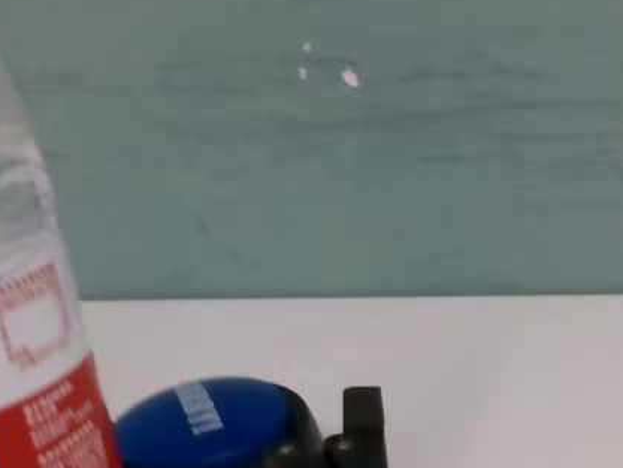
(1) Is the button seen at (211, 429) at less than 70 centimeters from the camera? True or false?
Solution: True
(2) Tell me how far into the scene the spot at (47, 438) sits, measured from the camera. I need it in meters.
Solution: 0.225
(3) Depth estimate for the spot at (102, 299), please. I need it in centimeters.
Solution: 57.3
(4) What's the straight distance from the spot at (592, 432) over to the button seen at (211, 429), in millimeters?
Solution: 146
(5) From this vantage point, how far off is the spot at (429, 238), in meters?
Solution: 0.489
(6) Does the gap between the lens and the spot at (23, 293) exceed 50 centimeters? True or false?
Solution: False
